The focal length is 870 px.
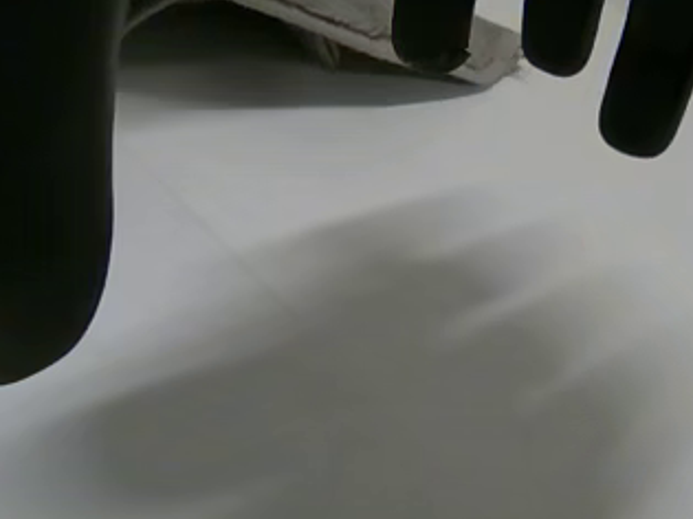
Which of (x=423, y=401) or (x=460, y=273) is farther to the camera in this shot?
(x=460, y=273)

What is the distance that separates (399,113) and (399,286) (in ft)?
0.279

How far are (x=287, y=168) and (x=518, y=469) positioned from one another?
9.7 centimetres

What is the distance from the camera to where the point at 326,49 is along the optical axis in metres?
0.272

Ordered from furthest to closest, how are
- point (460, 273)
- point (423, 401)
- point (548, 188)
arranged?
point (548, 188) > point (460, 273) > point (423, 401)

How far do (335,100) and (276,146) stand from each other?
0.038 meters

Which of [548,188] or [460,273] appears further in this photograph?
[548,188]

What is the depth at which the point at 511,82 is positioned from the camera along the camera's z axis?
12.50 inches

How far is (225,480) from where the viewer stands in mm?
143

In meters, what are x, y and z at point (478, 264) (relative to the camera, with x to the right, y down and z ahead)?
(0.033, 0.001, 0.215)

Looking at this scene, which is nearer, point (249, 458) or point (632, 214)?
point (249, 458)

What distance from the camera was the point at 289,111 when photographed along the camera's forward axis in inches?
9.62

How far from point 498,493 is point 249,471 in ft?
0.154

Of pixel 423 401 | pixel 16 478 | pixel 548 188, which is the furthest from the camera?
pixel 548 188

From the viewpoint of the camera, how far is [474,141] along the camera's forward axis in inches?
10.56

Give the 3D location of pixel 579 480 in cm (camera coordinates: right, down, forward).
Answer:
(4.6, 4.4, 16.8)

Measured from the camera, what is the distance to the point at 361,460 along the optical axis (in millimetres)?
154

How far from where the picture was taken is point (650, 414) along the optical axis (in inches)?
7.51

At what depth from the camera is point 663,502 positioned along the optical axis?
171mm

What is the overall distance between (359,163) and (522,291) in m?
0.056

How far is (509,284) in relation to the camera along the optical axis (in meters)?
0.213

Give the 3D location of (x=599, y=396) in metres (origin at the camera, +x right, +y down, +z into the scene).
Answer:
(0.057, 0.031, 0.190)

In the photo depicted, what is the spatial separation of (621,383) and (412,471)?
0.220ft
